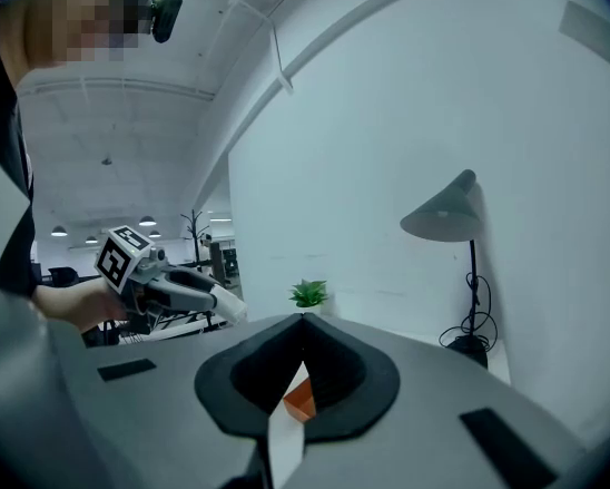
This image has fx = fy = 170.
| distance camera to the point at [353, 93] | 0.522 m |
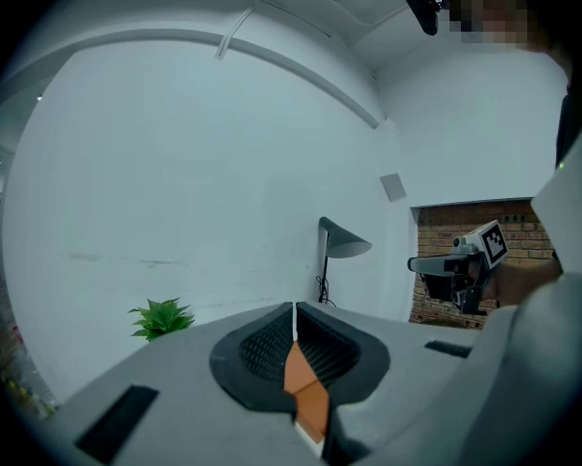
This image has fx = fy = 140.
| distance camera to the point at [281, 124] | 0.572 m |
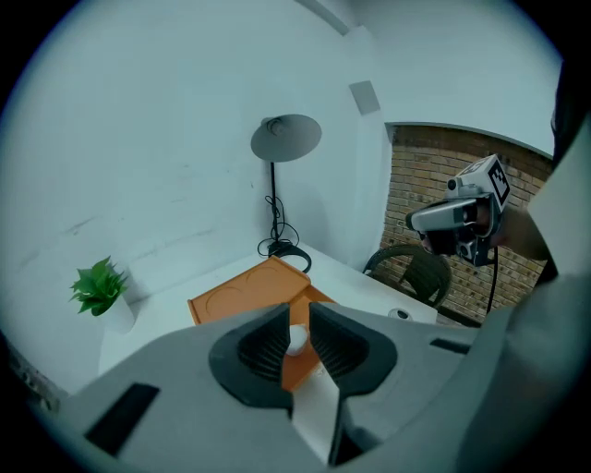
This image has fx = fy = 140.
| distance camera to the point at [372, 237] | 1.079 m |
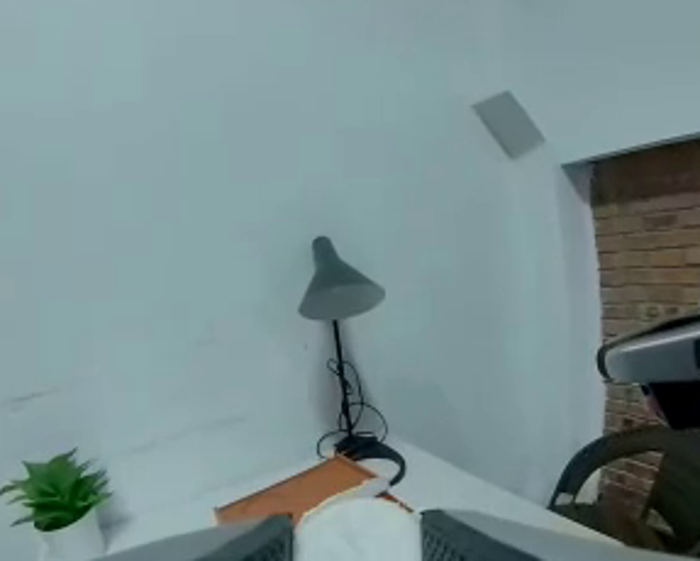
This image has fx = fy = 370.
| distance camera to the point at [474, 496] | 0.554 m |
